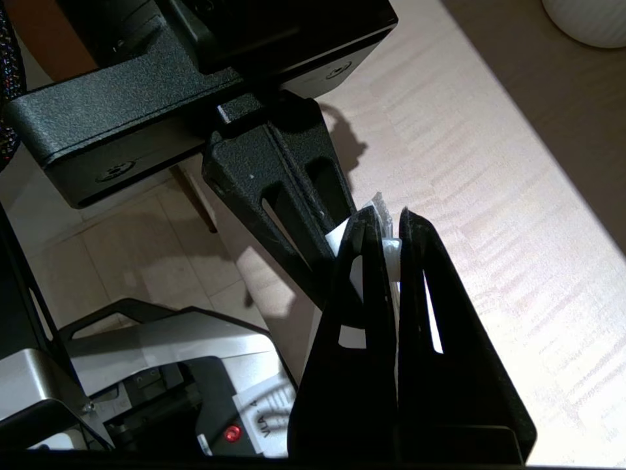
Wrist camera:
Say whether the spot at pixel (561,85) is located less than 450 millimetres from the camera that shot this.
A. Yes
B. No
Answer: A
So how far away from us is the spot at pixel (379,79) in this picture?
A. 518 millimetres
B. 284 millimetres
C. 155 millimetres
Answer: B
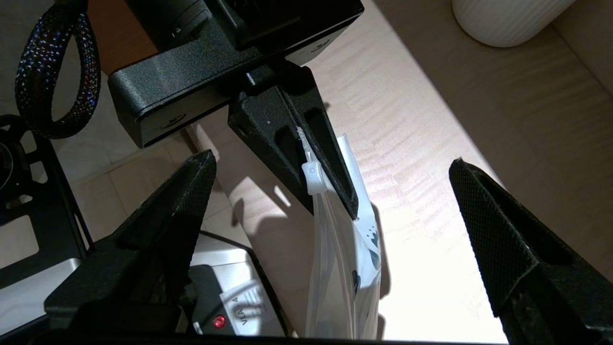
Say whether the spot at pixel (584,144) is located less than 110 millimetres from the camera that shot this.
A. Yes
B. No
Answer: B
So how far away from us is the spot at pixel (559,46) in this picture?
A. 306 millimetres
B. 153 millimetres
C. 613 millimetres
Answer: A
